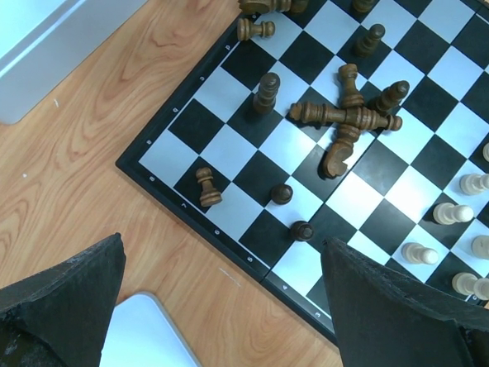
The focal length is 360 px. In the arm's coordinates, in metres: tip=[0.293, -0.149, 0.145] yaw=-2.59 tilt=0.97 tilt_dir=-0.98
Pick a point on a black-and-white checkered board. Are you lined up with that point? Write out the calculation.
Black-and-white checkered board: at (471, 64)
Spot straight below the gripper: (231, 237)
Error right in the picture ≈ 0.184 m
Error up in the picture ≈ 0.135 m
Picture right, in the arm's axes = (cos(yaw), sin(yaw)) = (cos(-2.59), sin(-2.59)) = (-0.852, -0.524)
Picture up, in the arm's axes = (-sin(yaw), cos(yaw)) = (0.524, -0.852)
Move = error right × picture right + error up × picture up = 0.184 × (-0.852, -0.524) + 0.135 × (0.524, -0.852) = (-0.086, -0.211) m
Goal = tip + move = (0.293, -0.149) + (-0.086, -0.211) = (0.207, -0.360) m
Distance to move = √((-0.086)² + (-0.211)²) = 0.228 m
Lined up (within 0.02 m)? 0.228 ≥ 0.02, so no
